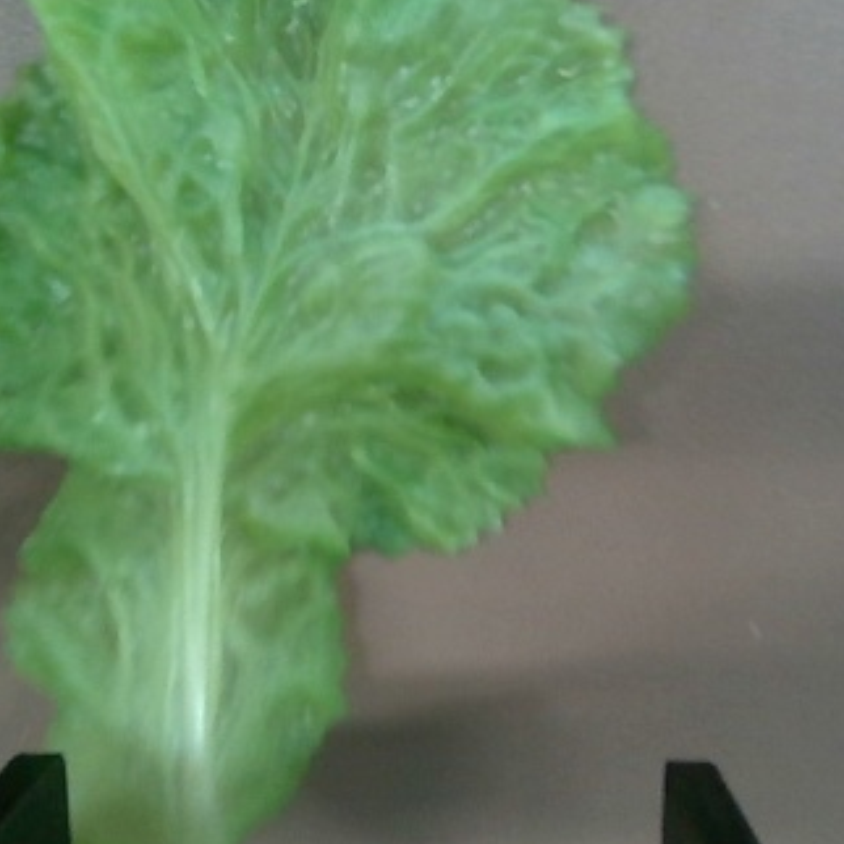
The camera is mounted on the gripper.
jaw tip to the green lettuce leaf distance	3.4 inches
